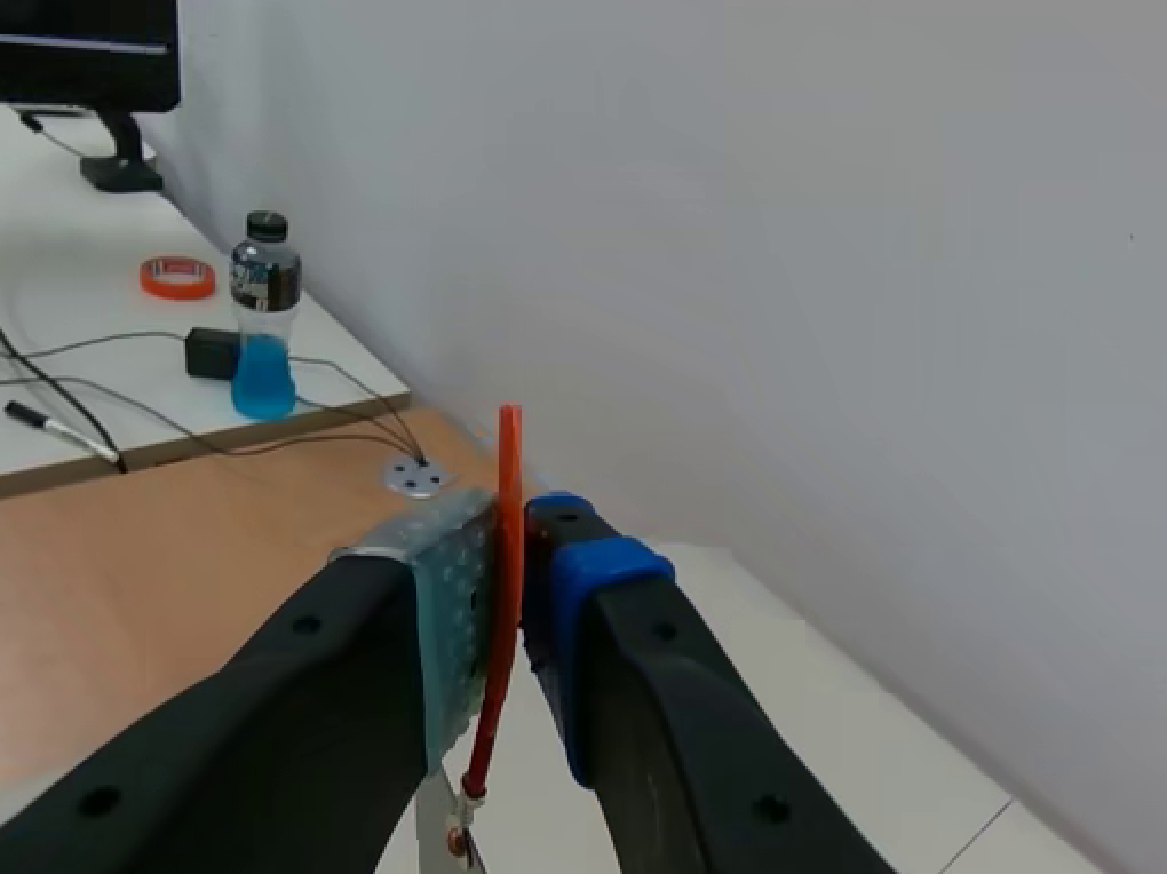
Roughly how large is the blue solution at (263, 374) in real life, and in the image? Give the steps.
True size ≈ 9.3 cm
Endpoints: (263, 335), (263, 419)
Size in pixels = 419 - 335 = 84 px
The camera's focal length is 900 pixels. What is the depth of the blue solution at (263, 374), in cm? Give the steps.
Depth = focal length × true size / size in pixels = 900 × 9.3 / 84 = 99.6 cm
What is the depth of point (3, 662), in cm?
67.7
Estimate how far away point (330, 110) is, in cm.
108.9
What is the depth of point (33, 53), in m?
1.074
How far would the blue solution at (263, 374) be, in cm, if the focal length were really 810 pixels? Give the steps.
Depth = focal length × true size / size in pixels = 810 × 9.3 / 84 = 89.7 cm
